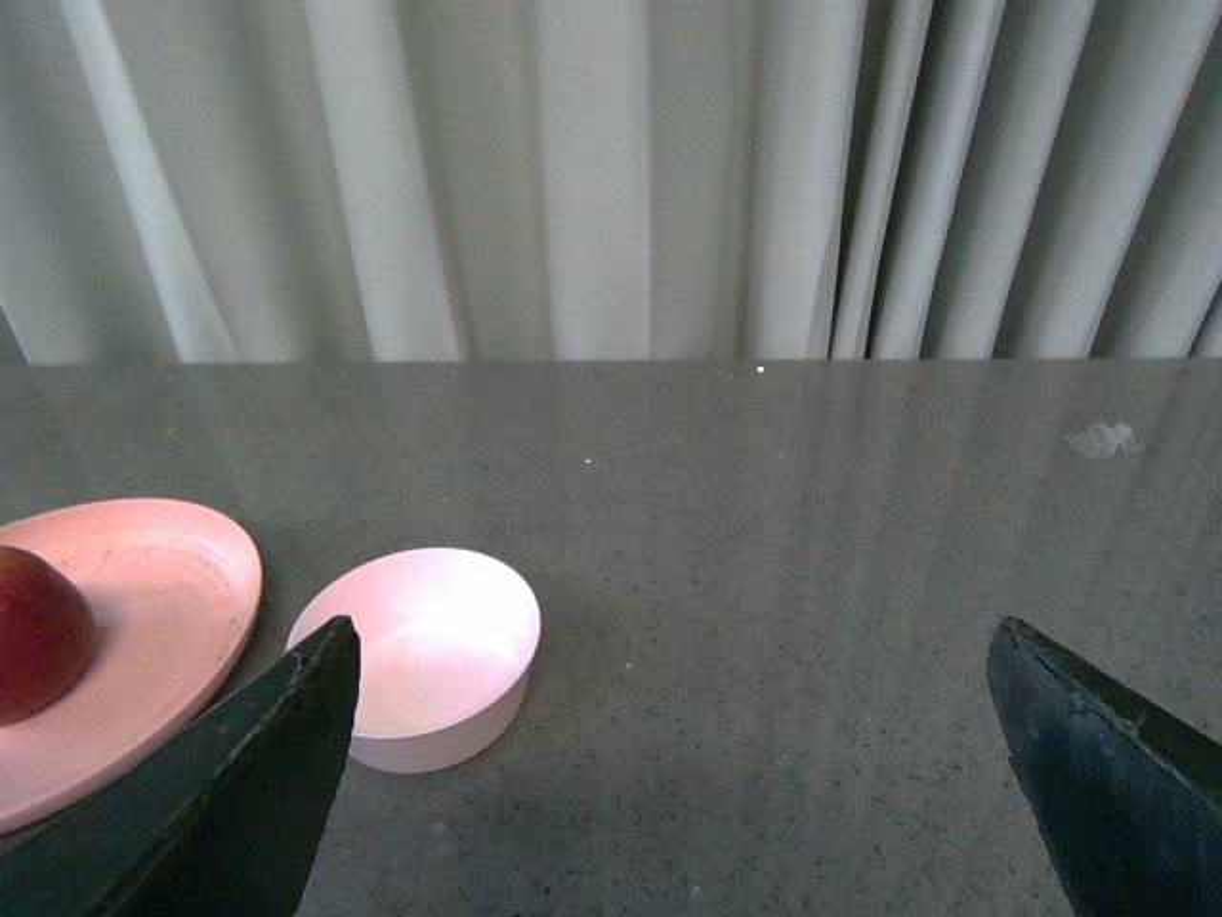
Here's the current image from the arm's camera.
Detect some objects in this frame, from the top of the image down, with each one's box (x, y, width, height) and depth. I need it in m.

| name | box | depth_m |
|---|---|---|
| gray curtain | [0, 0, 1222, 363] | 0.616 |
| pink plate | [0, 499, 262, 334] | 0.451 |
| dark red apple | [0, 544, 95, 182] | 0.367 |
| pink bowl | [288, 548, 252, 226] | 0.417 |

